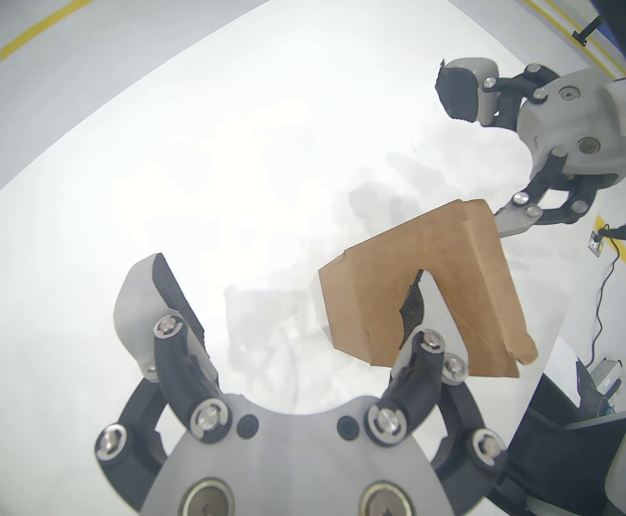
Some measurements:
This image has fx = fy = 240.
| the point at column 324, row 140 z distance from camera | 11 inches |
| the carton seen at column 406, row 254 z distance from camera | 5 inches |
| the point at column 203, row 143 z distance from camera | 10 inches |
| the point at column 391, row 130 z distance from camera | 12 inches |
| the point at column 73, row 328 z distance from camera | 8 inches |
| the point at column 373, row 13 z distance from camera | 13 inches |
